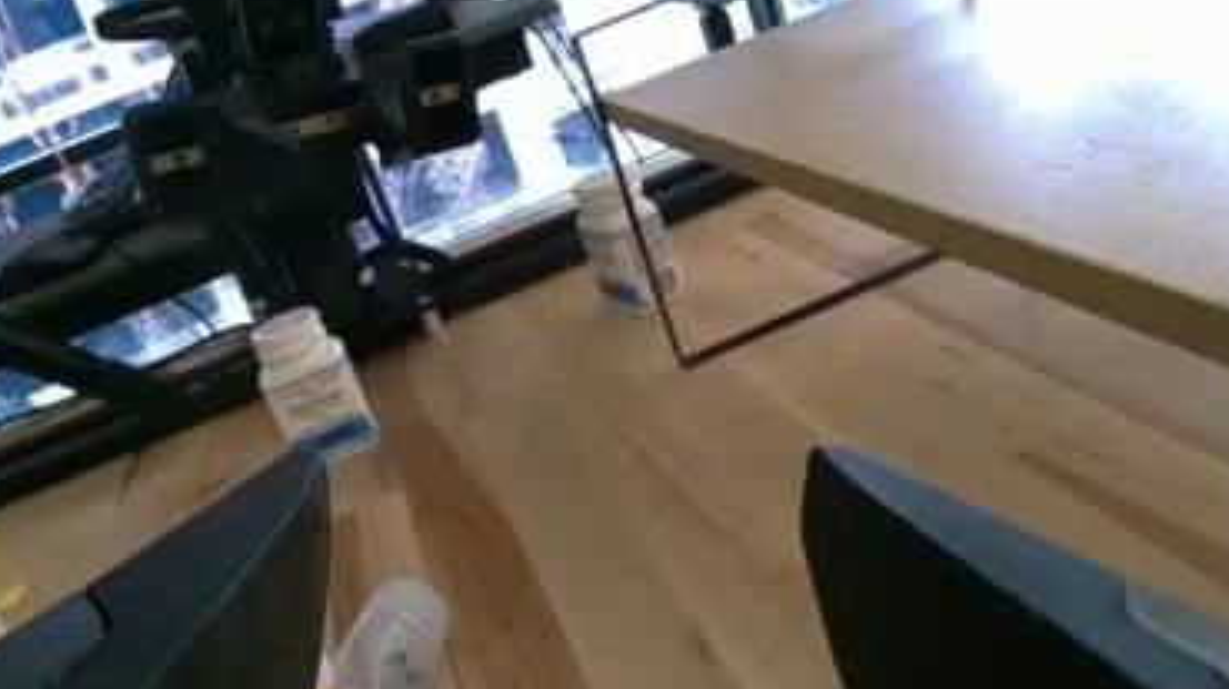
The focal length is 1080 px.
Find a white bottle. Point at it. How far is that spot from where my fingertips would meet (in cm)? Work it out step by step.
Where the fingertips would meet: at (584, 491), depth: about 10.9 cm
White bottle: at (308, 374), depth: about 59.9 cm
Forward = object depth - fingertip depth = 59.9 - 10.9 = 49.0 cm
Right of the fingertips: about -10.6 cm
Down from the fingertips: about 1.8 cm
Total distance = sqrt(forward^2 + right^2 + down^2) = sqrt(49.0^2 + (-10.6)^2 + 1.8^2) = 50.2 cm
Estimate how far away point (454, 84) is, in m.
0.597
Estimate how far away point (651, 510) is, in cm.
45.6
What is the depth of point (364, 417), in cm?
61.3
